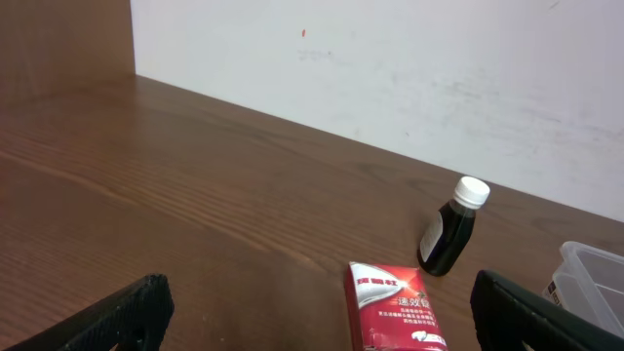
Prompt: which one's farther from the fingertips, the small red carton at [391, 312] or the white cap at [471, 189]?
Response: white cap

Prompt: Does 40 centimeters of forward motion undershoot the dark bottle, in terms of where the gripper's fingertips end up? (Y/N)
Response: N.

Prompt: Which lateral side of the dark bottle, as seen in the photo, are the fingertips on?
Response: left

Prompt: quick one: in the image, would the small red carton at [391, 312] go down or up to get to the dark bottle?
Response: up

